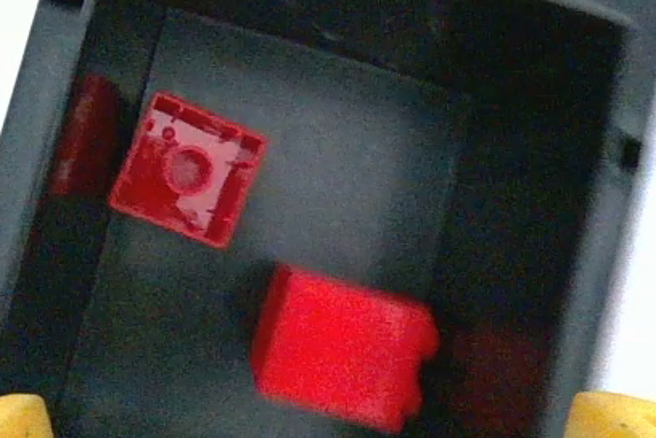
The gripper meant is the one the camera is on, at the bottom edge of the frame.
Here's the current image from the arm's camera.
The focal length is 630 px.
1. Relative to my fingertips, how far to the side is the black bin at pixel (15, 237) (cm)? Reply in plain English.
The left-right offset of the black bin with respect to the end effector is 5.0 cm to the left.
2. In the gripper's own frame, where vertically is the black bin compared with the gripper's line of pointing (cm)? Reply in plain English.
The gripper's vertical error to the black bin, expressed in its own frame, is 1.7 cm up.
3. What is the projected distance from the fingertips to the black bin along the approach direction (cm)? Reply in plain English.
Looking down the gripper's axis, the fingertips are behind the black bin by 2.6 cm.
